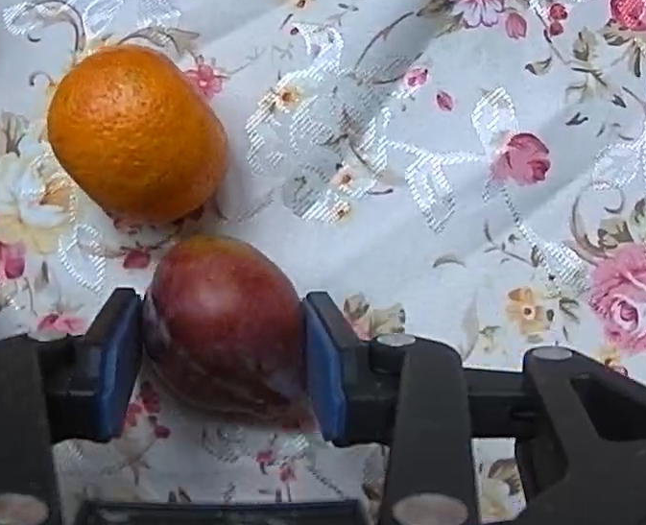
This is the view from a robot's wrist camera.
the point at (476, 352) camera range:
17.6 centimetres
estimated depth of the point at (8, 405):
7.5 centimetres
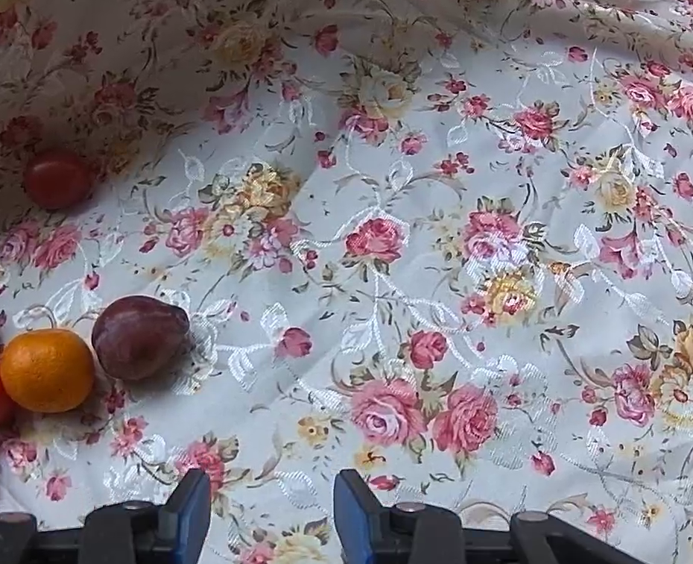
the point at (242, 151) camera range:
27.6 centimetres
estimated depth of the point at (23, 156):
27.3 centimetres
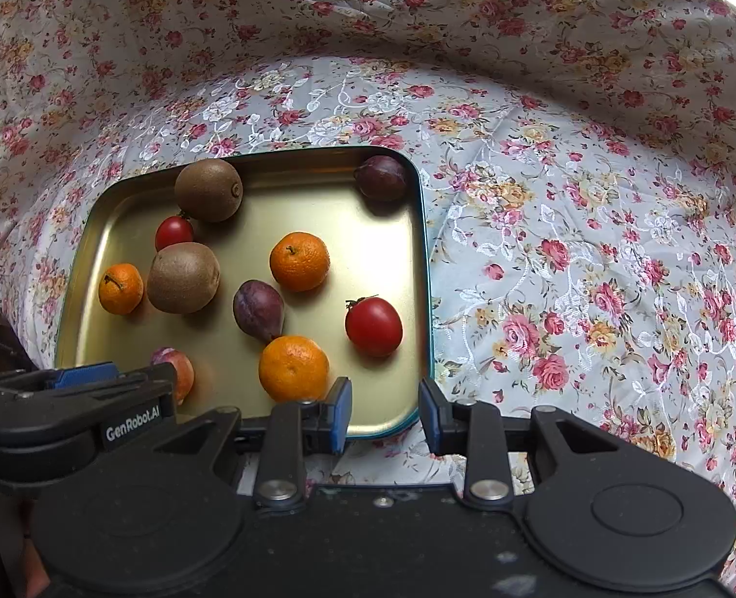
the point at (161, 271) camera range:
22.6 centimetres
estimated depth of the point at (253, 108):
34.5 centimetres
